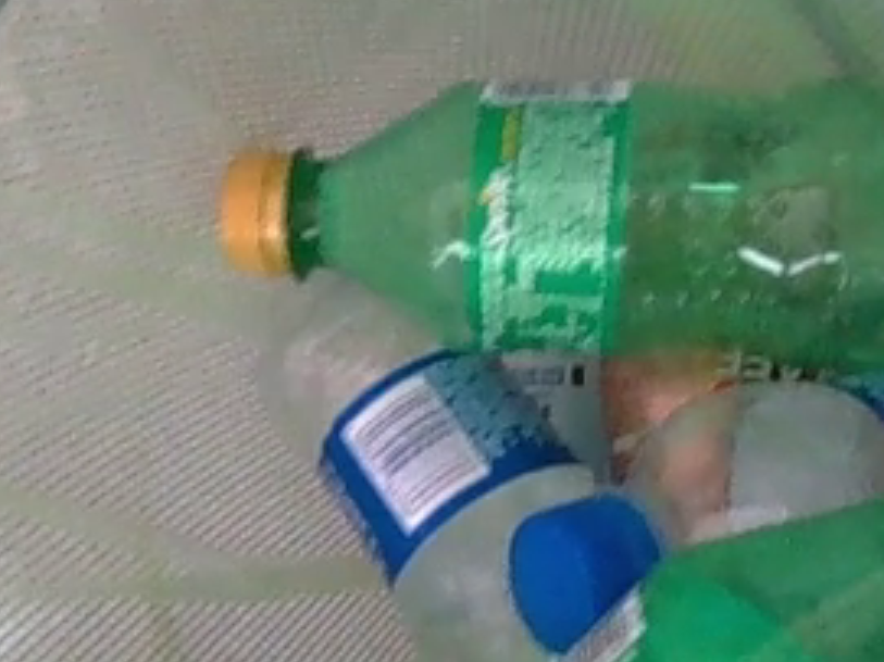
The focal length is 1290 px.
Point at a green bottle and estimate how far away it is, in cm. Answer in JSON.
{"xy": [536, 216], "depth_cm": 26.7}
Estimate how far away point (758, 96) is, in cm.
27.8
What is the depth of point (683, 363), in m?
0.31
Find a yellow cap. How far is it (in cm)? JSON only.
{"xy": [256, 180], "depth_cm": 30.2}
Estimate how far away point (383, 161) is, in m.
0.29
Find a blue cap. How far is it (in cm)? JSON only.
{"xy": [582, 556], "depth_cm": 24.1}
